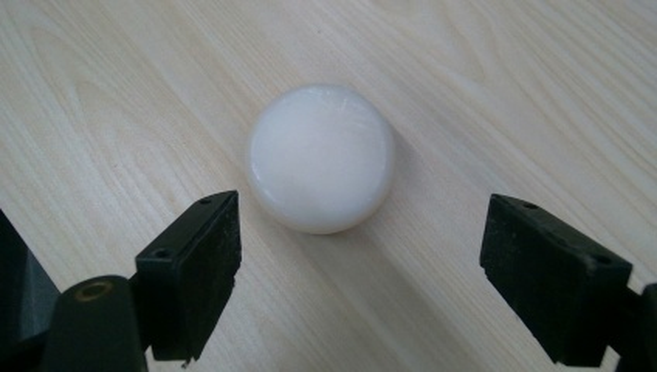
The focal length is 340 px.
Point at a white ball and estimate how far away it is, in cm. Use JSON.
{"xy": [319, 157], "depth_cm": 13.9}
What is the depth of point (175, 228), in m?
0.075
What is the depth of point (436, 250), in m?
0.167
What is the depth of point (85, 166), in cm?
17.5
